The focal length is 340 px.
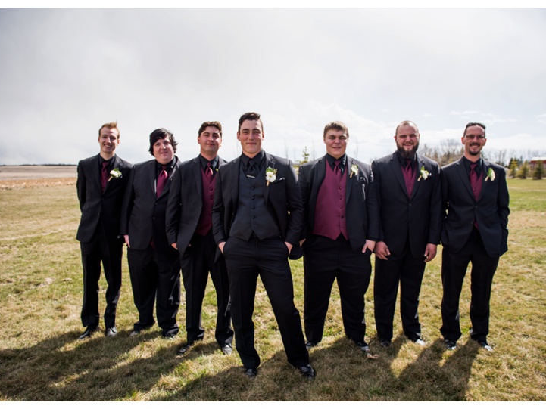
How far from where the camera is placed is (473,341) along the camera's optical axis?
4666mm

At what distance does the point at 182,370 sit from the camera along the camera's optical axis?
4.12m

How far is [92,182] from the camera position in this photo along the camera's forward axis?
16.2 ft

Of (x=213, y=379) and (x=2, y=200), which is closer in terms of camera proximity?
(x=213, y=379)

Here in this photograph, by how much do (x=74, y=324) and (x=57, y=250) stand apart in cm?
577

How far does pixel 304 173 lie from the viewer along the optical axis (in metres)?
4.47

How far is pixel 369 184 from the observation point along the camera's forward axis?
14.4 ft

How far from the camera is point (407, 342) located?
4695mm

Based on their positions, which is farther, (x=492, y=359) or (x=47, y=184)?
(x=47, y=184)

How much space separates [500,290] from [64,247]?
458 inches

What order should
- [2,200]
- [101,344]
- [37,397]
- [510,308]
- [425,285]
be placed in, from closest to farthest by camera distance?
[37,397]
[101,344]
[510,308]
[425,285]
[2,200]

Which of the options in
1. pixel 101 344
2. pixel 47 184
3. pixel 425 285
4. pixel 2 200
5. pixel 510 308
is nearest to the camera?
pixel 101 344

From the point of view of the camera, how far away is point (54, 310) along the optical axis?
601 cm

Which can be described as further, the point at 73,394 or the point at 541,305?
the point at 541,305

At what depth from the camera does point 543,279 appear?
283 inches

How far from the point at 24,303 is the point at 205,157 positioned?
4.70 metres

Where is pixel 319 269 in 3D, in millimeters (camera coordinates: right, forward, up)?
(621, 4454, -858)

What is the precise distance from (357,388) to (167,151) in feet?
12.9

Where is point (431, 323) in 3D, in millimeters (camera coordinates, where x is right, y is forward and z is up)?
(2484, 5266, -1876)

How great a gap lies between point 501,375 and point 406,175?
2642 mm

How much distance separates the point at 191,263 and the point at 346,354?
2378 millimetres

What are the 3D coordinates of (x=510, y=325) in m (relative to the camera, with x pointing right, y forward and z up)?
(3.64, 5.13, -1.86)

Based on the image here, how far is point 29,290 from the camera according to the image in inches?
272
